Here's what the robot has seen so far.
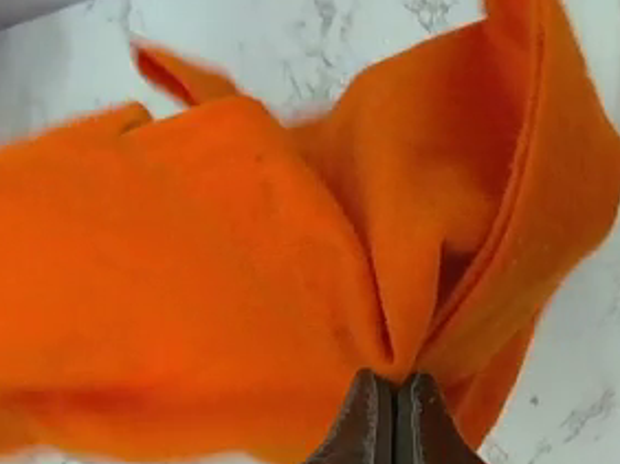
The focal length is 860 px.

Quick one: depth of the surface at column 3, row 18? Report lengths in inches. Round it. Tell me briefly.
30 inches or so.

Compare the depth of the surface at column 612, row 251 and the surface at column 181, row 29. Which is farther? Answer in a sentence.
The surface at column 181, row 29 sits farther back.

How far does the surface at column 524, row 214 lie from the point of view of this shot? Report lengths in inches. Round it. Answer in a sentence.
The surface at column 524, row 214 sits about 6 inches away.

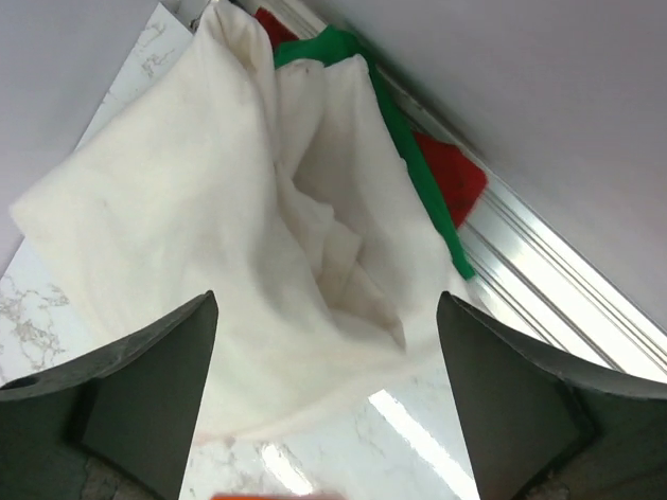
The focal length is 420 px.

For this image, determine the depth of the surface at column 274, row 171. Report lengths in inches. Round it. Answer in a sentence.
I'd say 7 inches.

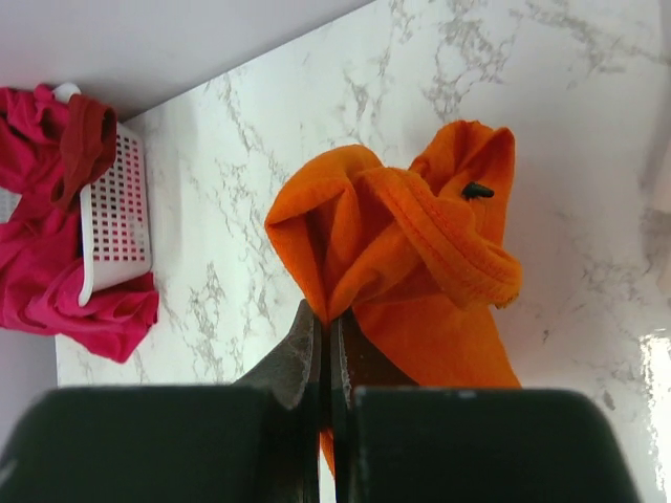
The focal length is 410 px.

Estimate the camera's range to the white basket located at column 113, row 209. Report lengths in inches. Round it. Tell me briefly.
About 20 inches from the camera.

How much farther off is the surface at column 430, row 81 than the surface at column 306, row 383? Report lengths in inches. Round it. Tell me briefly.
10 inches farther.

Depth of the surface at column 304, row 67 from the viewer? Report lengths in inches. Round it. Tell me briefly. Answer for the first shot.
About 25 inches from the camera.

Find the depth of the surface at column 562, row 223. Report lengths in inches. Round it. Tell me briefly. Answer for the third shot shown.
About 11 inches.

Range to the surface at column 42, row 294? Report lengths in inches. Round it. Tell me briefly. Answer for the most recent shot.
21 inches.

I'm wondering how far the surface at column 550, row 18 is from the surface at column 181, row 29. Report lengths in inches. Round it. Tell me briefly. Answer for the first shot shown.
Approximately 22 inches.

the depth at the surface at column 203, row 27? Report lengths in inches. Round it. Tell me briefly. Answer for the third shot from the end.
Roughly 27 inches.

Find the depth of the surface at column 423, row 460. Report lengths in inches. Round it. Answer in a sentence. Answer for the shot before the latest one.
I'd estimate 12 inches.

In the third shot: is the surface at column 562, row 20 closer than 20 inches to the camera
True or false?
True.

